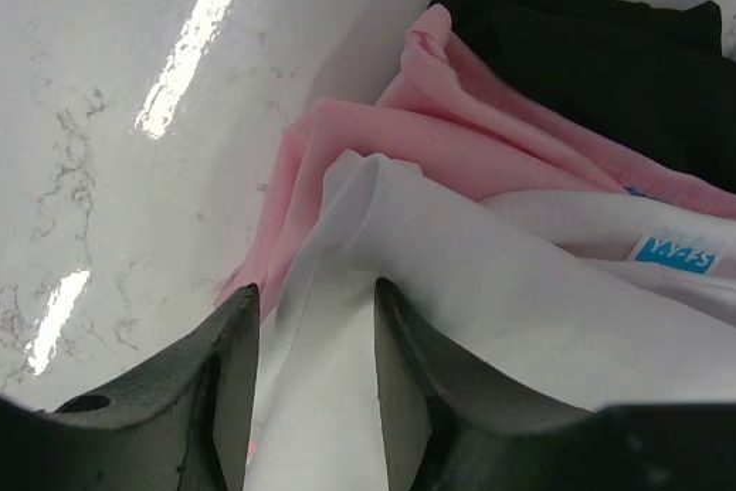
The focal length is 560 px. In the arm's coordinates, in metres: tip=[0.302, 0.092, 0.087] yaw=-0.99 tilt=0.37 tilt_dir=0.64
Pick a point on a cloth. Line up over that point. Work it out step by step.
Cloth: pixel (674, 101)
Where the gripper would land: (315, 297)
Gap right in the picture: about 0.105 m
Gap up in the picture: about 0.042 m
Picture right, in the arm's axes = (cos(yaw), sin(yaw)) = (cos(-0.99), sin(-0.99)) = (0.549, -0.836)
Picture up, in the arm's axes = (-sin(yaw), cos(yaw)) = (0.836, 0.549)
Move = gap right * picture right + gap up * picture up = 0.105 * (0.549, -0.836) + 0.042 * (0.836, 0.549) = (0.093, -0.065) m
Target = tip + move = (0.302, 0.092) + (0.093, -0.065) = (0.395, 0.027) m
Length of the move = sqrt(0.093^2 + (-0.065)^2) = 0.113 m
Lined up before the move (within 0.02 m)? 0.113 >= 0.02, so no
